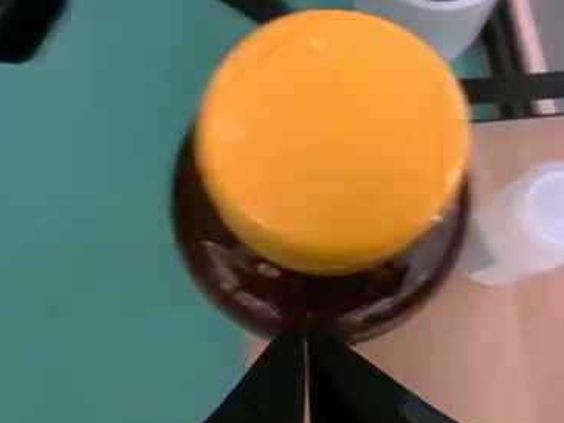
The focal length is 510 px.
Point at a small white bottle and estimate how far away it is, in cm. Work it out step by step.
Location: (557, 220)
Opposite edges: (514, 181), (557, 267)
Span in pixels = √((557 − 514)² + (267 − 181)²) = 96 px
Physical span ≈ 3.1 cm
Depth = focal length × physical span / span in pixels = 510 × 3.1 / 96 = 16.5 cm
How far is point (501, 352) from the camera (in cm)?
20.5
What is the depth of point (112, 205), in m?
0.387
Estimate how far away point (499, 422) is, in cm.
19.9
